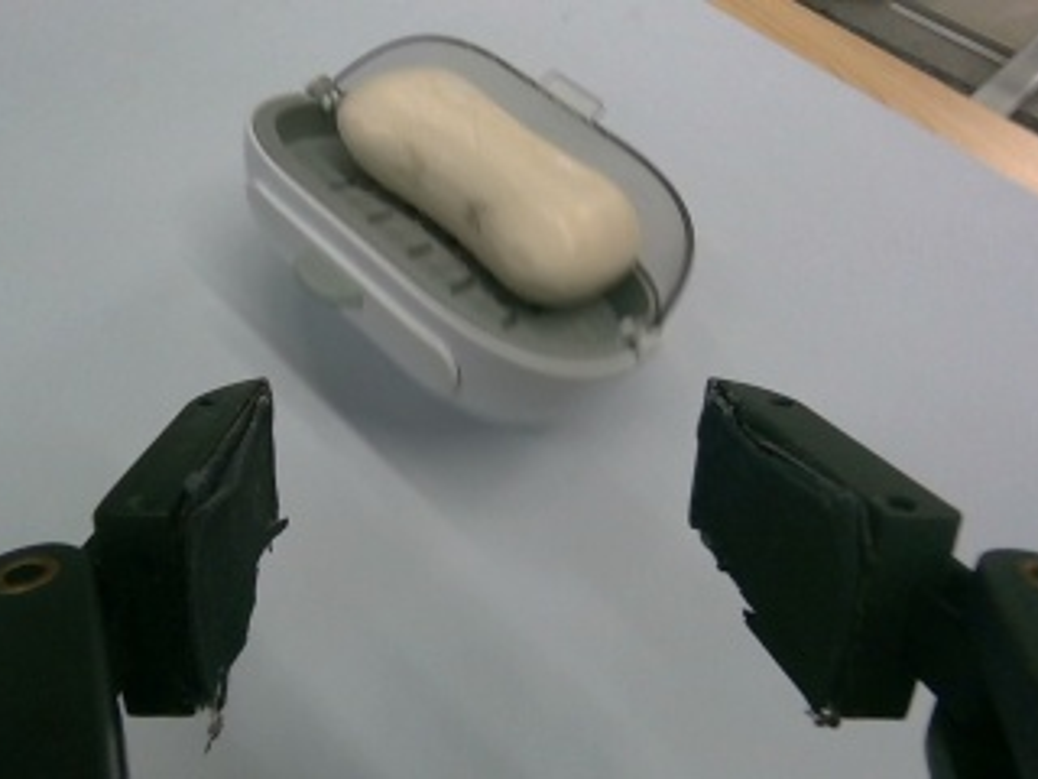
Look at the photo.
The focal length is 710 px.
[request] The soap bar less wide than 21 mm?
[reply] Nope
[request] Check the length of the soap bar. No need to be exact.
[reply] 92 mm
[request] So how far away from us is the soap bar in this picture? No need to be exact.
[reply] 182 mm
